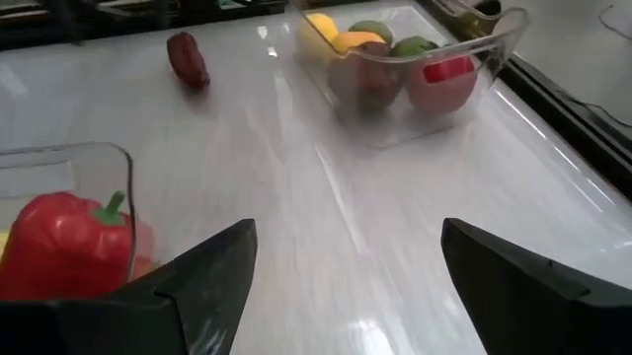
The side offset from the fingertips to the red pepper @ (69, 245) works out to 0.144 m to the left.
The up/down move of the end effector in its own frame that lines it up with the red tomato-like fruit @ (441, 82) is 0.037 m up.
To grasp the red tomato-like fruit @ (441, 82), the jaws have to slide right.
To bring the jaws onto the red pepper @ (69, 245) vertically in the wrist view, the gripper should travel 0.037 m down.
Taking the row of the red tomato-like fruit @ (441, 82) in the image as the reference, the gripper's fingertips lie below it.
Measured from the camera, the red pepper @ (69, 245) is 0.171 m away.
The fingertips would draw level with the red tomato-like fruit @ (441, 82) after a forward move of 0.199 m.
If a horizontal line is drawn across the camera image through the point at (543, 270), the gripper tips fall above it.
